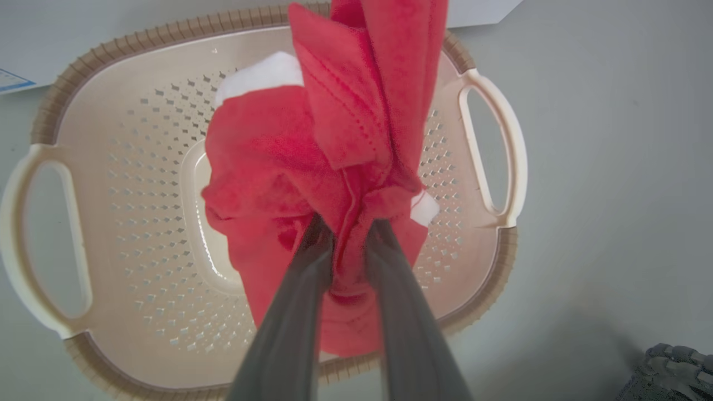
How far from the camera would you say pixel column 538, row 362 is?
Around 14.2 inches
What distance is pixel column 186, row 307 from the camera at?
Around 9.6 inches
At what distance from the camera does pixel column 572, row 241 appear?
Around 14.6 inches
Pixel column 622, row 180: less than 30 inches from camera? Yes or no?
Yes
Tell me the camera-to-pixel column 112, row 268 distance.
Around 7.5 inches
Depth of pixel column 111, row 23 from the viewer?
Around 8.3 inches
